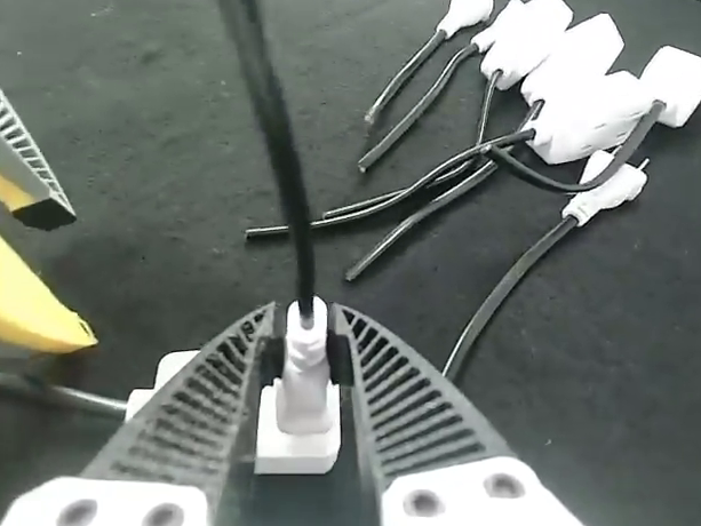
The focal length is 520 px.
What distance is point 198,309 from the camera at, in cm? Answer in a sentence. Along the camera's viewing axis, point 198,309 is 18 centimetres out.
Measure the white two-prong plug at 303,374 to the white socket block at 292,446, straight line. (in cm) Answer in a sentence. The estimated distance from the white socket block at 292,446 to the white two-prong plug at 303,374 is 2 centimetres.
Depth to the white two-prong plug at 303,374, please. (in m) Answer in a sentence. Seen from the camera, the white two-prong plug at 303,374 lies at a depth of 0.12 metres.
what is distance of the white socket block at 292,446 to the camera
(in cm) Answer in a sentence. The range from the camera to the white socket block at 292,446 is 13 centimetres.
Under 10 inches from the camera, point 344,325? yes
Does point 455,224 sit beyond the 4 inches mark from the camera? yes
